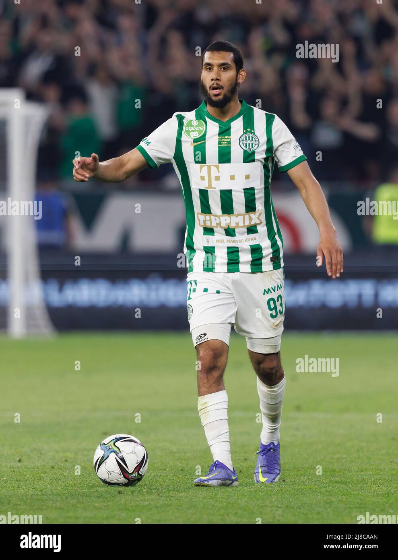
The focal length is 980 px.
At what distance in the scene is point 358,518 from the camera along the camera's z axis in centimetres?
442

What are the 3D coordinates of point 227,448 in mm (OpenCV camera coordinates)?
(155, 898, 5262)

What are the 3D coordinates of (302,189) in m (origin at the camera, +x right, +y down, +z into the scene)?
(0.57, -0.50, 5.44)

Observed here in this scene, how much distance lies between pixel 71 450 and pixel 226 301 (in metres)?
1.90

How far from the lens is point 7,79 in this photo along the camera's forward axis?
57.0ft

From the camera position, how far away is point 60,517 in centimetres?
438

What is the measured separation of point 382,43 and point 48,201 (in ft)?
23.1

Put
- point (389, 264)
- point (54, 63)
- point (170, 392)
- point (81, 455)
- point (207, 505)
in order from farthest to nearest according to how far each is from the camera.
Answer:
point (54, 63)
point (389, 264)
point (170, 392)
point (81, 455)
point (207, 505)

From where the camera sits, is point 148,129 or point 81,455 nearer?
point 81,455

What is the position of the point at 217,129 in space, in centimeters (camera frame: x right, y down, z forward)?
(10, -83, 546)

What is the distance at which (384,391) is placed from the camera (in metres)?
9.59

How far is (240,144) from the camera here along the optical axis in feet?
17.8

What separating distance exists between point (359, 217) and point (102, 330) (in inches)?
167

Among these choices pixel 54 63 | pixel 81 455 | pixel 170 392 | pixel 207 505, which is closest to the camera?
pixel 207 505

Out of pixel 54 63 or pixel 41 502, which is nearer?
pixel 41 502

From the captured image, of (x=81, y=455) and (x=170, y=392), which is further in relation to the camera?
(x=170, y=392)

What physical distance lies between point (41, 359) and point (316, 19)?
8827mm

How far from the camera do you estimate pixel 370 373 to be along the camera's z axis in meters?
10.9

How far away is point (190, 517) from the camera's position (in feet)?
14.4

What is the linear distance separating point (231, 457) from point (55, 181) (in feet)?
35.8

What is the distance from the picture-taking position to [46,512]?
451cm

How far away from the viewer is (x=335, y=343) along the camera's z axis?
13672 mm

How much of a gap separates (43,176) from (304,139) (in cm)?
448
